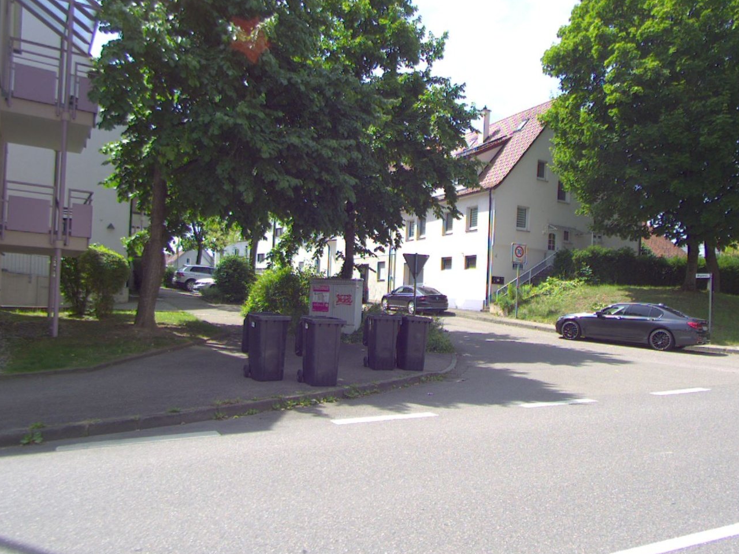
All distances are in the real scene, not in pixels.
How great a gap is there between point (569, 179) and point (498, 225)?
4387 mm

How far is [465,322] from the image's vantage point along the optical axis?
2294 centimetres

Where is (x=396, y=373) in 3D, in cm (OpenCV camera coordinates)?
(48, 164, 997)

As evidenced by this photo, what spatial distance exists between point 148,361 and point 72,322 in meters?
4.86

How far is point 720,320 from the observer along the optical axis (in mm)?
22475

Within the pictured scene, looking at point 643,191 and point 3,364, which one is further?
point 643,191

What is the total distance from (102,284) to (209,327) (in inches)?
168

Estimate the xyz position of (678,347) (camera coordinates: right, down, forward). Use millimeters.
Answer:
(9845, 2168, 18058)

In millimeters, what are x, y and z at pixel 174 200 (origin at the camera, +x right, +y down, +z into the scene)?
(-4822, -1810, 14134)

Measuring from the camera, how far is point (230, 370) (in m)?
8.98

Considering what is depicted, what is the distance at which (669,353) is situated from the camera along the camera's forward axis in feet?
51.8

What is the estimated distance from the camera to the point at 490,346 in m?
15.7

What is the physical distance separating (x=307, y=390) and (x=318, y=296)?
7890 mm

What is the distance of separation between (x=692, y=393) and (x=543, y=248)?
78.7 ft

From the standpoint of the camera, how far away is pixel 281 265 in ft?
64.3

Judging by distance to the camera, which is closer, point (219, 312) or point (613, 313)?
point (219, 312)

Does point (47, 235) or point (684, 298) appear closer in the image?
point (47, 235)

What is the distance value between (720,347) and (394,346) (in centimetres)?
1400

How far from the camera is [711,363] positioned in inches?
557

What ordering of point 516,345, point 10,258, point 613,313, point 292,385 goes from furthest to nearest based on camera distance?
point 10,258 > point 613,313 > point 516,345 > point 292,385

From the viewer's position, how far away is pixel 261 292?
766 inches

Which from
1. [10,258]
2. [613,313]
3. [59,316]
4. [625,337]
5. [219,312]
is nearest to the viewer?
[59,316]

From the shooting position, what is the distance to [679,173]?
2709 cm
